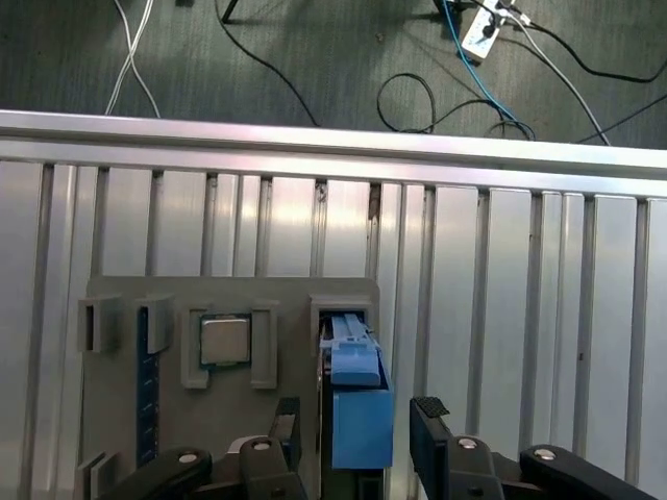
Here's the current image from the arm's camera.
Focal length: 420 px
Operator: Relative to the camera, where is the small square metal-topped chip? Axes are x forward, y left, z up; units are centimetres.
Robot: (28.1, 7.2, -5.4)
